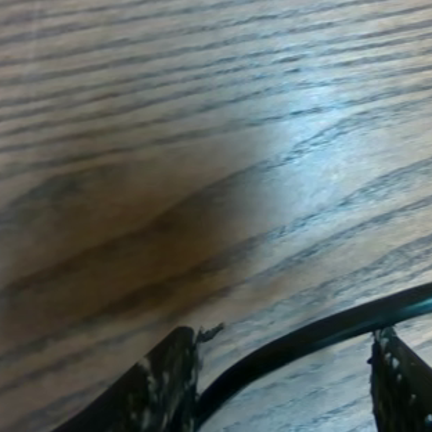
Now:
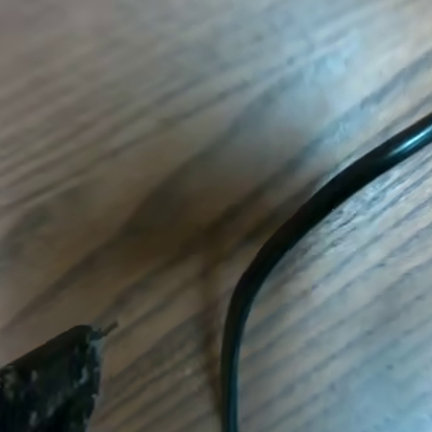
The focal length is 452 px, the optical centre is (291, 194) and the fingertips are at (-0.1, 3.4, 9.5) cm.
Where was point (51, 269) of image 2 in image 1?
[60, 247]
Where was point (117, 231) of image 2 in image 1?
[146, 224]
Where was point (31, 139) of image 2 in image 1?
[79, 100]
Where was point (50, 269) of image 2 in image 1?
[59, 247]
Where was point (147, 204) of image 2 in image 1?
[184, 204]
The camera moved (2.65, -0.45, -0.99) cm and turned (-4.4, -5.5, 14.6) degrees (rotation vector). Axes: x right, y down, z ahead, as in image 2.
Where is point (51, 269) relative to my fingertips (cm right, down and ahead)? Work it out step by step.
Match in image 1: (60, 247)
Lens distortion: small
Corrected for the turn = (60, 247) rotated by (4.4, 5.5, -14.6) degrees = (129, 259)
Disparity in x = 129 - 51 = 78 px
Pixels from centre = 129 - 291 = -162 px
Depth = (focal length × move right - pixels from centre × move ahead) / disparity = (452 × 2.65 - (-162) × (-0.99)) / 78 = (1197.8 - 160.38) / 78 = 1037.42 / 78 = 13.3 cm
Right of the camera = (x - centre x) × depth / focal length = (51 - 291) × 13.3 / 452 = -7.1 cm
Down from the camera = (y - centre y) × depth / focal length = (269 - 194) × 13.3 / 452 = 2.2 cm
Offset = (right, down, depth) - fingertips = (-7.1, 2.2, 13.3) - (-0.1, 3.4, 9.5) = (-7.0, -1.2, 3.8) cm
Between the fingers? no
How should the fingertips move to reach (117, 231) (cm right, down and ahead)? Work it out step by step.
Match in image 1: (146, 224)
Lens distortion: small
Corrected for the turn = (146, 224) rotated by (4.4, 5.5, -14.6) degrees = (200, 218)
Disparity in x = 200 - 117 = 83 px
Pixels from centre = 200 - 291 = -91 px
Depth = (focal length × move right - pixels from centre × move ahead) / disparity = (452 × 2.65 - (-91) × (-0.99)) / 83 = (1197.8 - 90.09) / 83 = 1107.71 / 83 = 13.3 cm
Right of the camera = (x - centre x) × depth / focal length = (117 - 291) × 13.3 / 452 = -5.1 cm
Down from the camera = (y - centre y) × depth / focal length = (231 - 194) × 13.3 / 452 = 1.1 cm
Offset = (right, down, depth) - fingertips = (-5.1, 1.1, 13.3) - (-0.1, 3.4, 9.5) = (-5.0, -2.3, 3.8) cm
Between the fingers? no
